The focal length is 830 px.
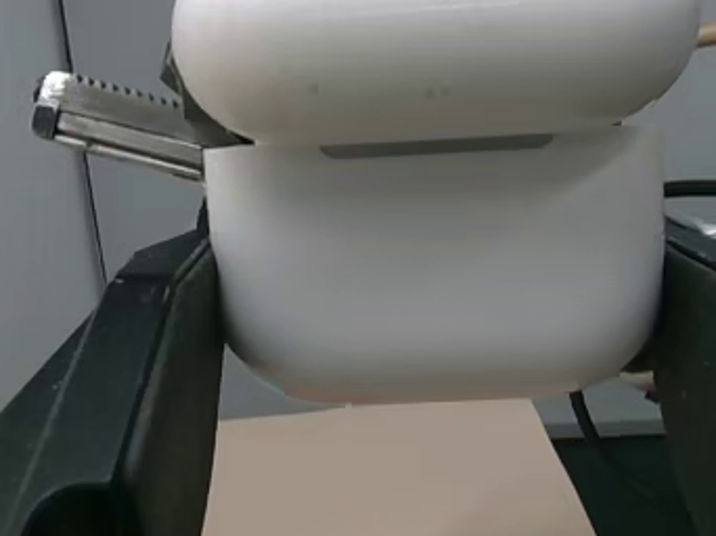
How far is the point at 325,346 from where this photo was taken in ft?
0.288

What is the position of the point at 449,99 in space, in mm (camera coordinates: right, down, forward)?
(8, -15, 74)

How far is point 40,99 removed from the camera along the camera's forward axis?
12.7 centimetres

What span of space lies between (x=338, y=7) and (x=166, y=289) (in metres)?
0.032

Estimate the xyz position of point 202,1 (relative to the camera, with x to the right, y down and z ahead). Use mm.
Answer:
(-14, -24, 72)

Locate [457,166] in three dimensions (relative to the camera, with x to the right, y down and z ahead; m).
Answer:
(0.010, -0.010, 0.084)

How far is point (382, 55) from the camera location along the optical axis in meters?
0.071

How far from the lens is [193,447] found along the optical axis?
8.0 cm

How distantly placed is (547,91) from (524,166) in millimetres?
11

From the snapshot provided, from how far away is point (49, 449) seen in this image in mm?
64

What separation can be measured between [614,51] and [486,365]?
0.115 ft

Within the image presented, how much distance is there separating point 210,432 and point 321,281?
20 mm

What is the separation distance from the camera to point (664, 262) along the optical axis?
90mm

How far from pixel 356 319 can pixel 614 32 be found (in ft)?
0.125

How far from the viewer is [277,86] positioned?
0.073 metres

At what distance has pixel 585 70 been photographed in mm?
72

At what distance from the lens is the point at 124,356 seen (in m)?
0.070
